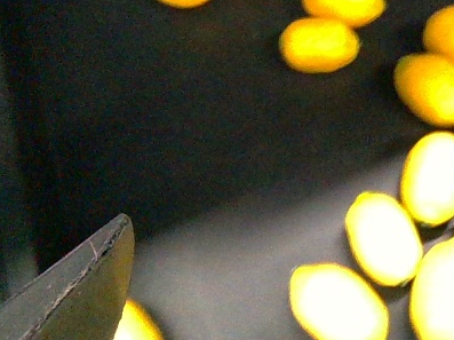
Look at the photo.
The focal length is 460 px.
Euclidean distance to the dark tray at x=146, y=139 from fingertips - 41.0 cm
